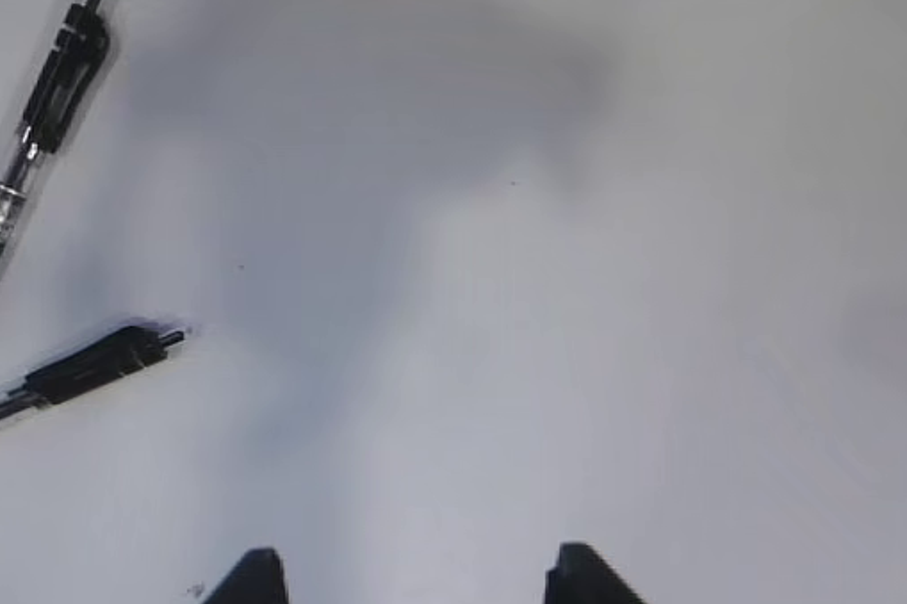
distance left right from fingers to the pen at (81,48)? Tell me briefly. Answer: For the pen at (81,48): 10.7 centimetres left.
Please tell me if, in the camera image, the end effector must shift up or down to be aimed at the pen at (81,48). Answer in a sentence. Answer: Shift up.
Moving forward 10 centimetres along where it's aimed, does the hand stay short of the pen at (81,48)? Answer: yes
